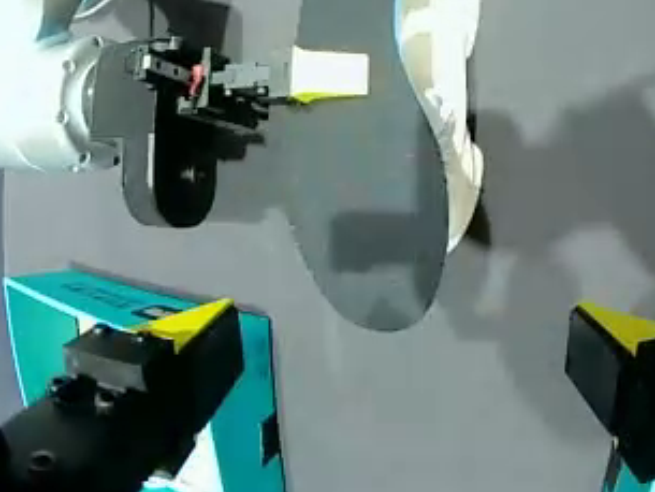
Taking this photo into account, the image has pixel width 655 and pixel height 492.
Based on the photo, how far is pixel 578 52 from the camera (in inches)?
14.75

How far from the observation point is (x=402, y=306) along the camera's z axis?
231mm

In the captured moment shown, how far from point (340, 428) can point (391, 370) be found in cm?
10.5

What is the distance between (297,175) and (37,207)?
0.675 m

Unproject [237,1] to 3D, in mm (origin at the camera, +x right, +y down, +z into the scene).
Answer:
(-127, -299, 510)

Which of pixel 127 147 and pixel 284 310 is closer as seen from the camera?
pixel 127 147

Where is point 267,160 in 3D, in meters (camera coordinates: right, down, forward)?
(-0.070, -0.095, 0.511)

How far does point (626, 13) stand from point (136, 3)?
2.172ft

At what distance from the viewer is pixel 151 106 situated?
0.239m

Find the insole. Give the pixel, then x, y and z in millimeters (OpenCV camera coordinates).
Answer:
(368,151), at (21, -48, 228)

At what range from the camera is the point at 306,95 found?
22.5 cm

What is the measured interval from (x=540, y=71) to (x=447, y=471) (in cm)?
45.7

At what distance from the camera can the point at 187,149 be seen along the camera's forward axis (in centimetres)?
26.3

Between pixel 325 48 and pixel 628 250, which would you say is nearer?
pixel 325 48

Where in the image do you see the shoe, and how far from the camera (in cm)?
(447, 76), 32.8 cm

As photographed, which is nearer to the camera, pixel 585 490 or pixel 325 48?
pixel 325 48

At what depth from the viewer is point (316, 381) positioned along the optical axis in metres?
0.518

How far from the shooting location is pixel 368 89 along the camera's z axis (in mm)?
224

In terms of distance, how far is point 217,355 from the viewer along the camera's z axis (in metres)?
0.106
